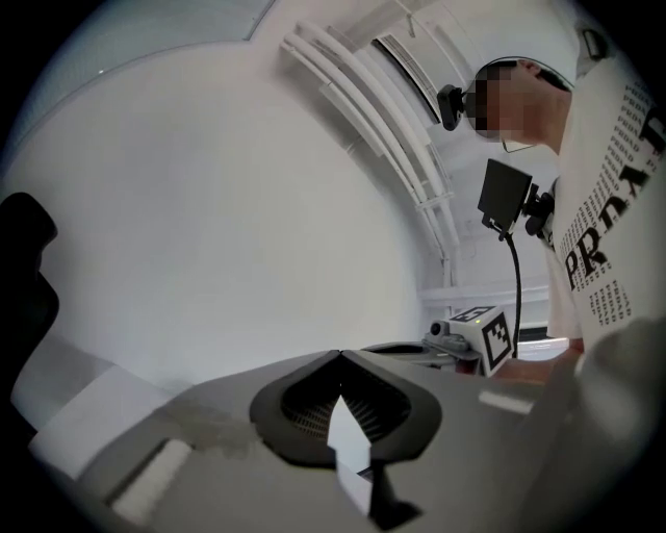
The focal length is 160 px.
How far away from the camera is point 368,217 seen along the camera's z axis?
1262 mm

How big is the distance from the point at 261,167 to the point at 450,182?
6.406ft

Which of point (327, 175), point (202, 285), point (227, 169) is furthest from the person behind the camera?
point (327, 175)

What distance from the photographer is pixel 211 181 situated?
1.762 ft

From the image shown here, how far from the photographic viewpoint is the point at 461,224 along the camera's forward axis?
5.825 ft

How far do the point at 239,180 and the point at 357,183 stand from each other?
0.93 metres

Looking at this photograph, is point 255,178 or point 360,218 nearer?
point 255,178

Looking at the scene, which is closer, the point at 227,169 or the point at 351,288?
the point at 227,169

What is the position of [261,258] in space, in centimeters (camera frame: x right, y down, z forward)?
(-33.0, -4.2, 66.8)

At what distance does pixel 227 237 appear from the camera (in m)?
0.58

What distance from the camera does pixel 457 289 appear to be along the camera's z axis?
1.44m

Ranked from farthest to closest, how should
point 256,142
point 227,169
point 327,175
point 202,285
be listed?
point 327,175
point 256,142
point 227,169
point 202,285

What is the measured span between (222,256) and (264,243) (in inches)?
7.78

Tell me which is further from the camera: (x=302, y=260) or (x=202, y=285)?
(x=302, y=260)

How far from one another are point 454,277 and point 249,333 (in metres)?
2.12

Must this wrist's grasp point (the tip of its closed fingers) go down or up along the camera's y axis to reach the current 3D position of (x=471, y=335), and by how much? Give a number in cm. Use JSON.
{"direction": "down", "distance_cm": 2.7}

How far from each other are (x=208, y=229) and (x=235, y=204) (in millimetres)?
167

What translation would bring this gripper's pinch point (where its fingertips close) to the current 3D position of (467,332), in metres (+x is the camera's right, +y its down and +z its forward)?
(0.154, 0.026, 0.041)

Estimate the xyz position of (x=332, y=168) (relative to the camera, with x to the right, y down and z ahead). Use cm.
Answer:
(-2.1, -75.0, 106.2)

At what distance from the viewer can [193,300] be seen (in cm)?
46.4

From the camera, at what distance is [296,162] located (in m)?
0.85

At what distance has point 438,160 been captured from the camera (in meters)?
1.33

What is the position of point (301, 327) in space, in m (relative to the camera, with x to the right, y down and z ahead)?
(-0.169, 0.297, 0.747)

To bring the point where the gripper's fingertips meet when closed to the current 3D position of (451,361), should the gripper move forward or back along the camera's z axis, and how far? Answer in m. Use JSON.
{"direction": "forward", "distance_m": 0.030}

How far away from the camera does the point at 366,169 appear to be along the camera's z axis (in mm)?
1382

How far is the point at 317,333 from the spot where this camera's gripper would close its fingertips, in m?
0.76

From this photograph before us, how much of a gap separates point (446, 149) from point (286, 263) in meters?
2.13
